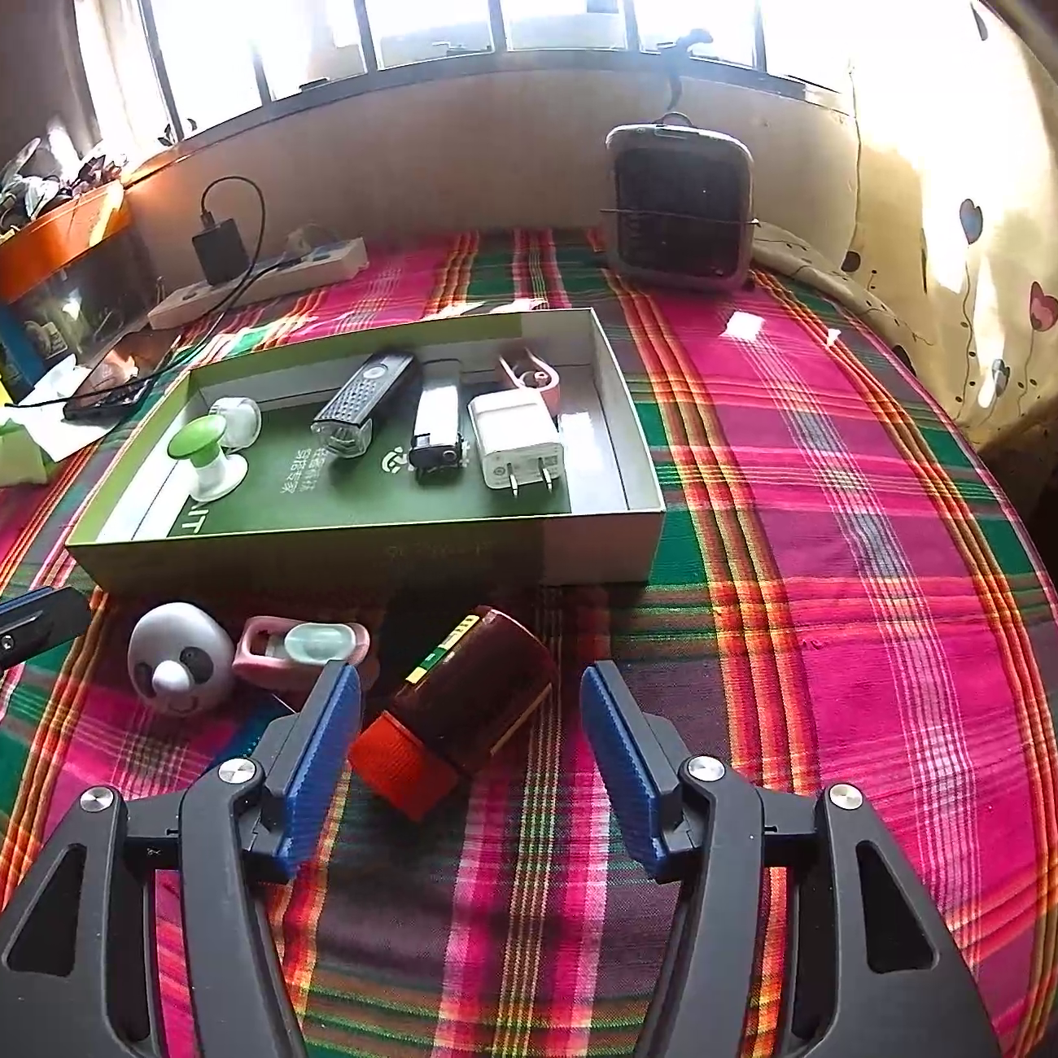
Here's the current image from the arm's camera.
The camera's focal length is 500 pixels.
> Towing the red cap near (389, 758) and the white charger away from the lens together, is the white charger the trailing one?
no
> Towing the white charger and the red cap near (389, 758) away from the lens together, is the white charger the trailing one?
no
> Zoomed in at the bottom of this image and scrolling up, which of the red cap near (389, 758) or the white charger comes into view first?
the red cap
